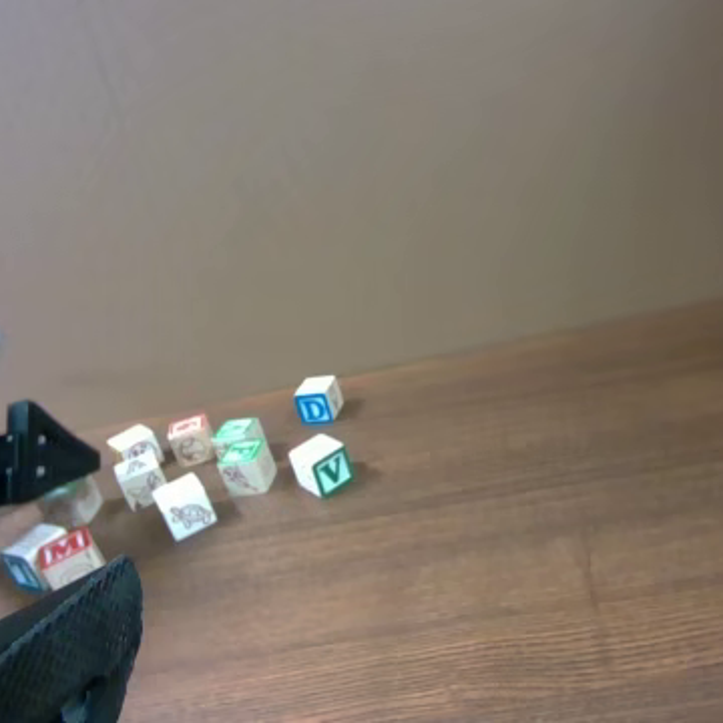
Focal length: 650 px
the block @ (322, 460) lateral side:
Left
the block @ (322, 460) camera depth:
18 inches
